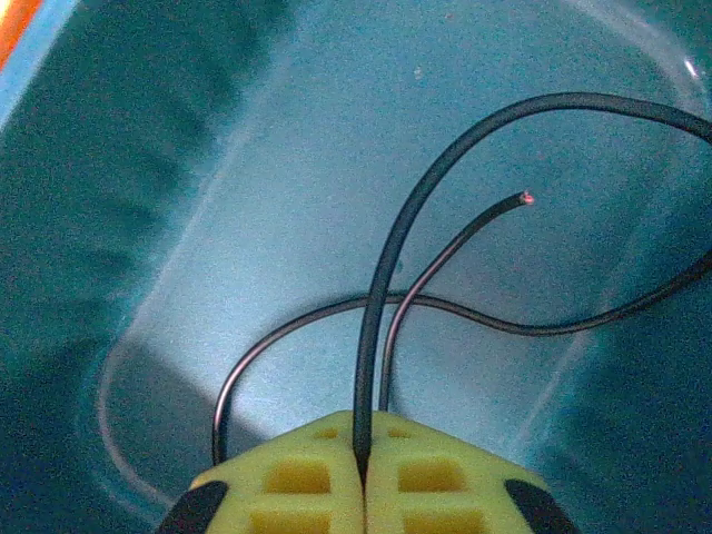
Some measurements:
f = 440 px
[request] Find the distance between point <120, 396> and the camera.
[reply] 138 mm
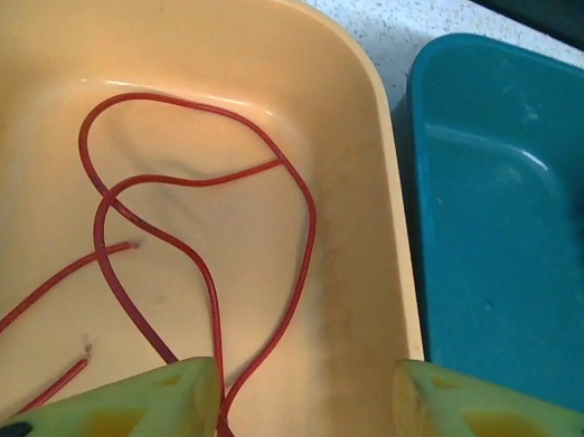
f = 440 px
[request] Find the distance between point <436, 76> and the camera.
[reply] 227 mm
